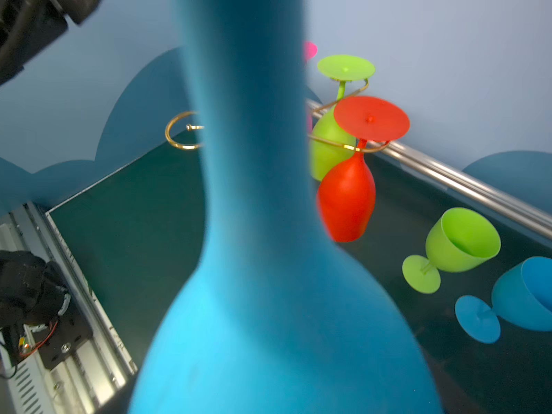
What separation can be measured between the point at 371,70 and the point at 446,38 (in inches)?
11.28

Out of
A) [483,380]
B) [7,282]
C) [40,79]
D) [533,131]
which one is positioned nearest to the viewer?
[7,282]

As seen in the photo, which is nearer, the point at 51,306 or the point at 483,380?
the point at 483,380

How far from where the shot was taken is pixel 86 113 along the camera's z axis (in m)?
0.60

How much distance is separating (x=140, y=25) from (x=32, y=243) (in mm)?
553

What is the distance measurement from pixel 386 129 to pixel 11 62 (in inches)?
10.62

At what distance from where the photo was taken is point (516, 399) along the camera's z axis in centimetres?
37.6

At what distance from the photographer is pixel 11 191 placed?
58.5 centimetres

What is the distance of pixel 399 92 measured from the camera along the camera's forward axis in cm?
54.2

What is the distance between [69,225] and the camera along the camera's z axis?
579 millimetres

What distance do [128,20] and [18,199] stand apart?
0.50 m

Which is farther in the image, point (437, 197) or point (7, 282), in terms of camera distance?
point (437, 197)

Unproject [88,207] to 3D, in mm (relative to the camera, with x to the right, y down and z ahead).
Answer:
(-477, -1, 606)

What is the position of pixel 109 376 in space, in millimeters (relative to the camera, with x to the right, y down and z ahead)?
(-277, 263, 416)

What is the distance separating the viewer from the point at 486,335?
421 mm

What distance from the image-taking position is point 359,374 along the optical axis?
0.235 ft

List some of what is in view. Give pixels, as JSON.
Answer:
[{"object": "blue wine glass", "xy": [271, 251]}, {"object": "green glass", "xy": [461, 240]}]

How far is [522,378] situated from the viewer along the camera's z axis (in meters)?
0.39
